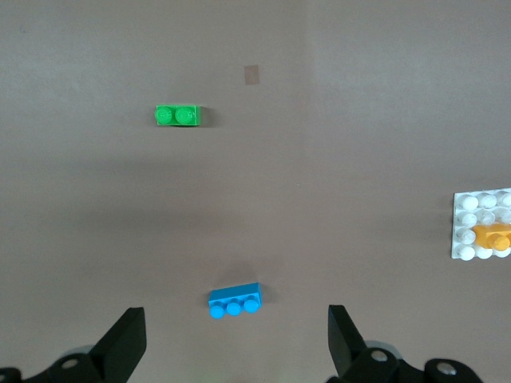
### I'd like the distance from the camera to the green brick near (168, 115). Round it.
19in

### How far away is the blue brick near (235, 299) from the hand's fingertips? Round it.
17in

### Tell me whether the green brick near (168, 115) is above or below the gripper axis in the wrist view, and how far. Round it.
up by 6in

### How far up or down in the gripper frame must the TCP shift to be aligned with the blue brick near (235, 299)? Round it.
down by 7in

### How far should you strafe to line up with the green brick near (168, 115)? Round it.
left by 5in

